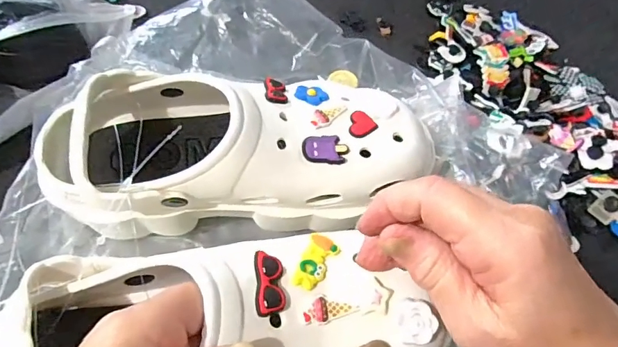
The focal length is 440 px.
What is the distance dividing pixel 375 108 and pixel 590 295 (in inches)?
6.66

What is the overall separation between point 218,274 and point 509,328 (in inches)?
4.98

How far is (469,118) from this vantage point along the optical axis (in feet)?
1.164

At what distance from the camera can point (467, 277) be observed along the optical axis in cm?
18.0

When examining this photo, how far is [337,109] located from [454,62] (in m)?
0.196

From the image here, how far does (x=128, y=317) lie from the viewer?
0.564 feet

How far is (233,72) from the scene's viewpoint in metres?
0.364

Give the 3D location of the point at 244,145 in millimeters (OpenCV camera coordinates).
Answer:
(-38, -17, 258)

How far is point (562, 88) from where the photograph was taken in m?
0.412

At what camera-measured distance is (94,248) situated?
31.8cm

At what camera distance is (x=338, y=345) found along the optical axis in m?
0.222

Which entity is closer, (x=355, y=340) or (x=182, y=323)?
(x=182, y=323)

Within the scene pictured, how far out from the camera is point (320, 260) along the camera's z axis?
0.235 meters

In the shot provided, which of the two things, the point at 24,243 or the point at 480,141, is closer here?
the point at 24,243

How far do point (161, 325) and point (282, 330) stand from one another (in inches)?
2.48

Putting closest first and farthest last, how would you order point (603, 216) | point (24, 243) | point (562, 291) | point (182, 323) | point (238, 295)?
point (562, 291), point (182, 323), point (238, 295), point (24, 243), point (603, 216)

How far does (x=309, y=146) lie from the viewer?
274mm

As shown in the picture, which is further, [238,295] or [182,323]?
[238,295]

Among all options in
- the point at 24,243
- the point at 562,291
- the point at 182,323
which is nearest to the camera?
the point at 562,291

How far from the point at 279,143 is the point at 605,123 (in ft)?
1.018

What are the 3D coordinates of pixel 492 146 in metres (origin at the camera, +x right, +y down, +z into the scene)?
(0.146, -0.022, 0.350)

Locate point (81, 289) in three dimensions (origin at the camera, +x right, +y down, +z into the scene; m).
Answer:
(-0.119, 0.061, 0.230)
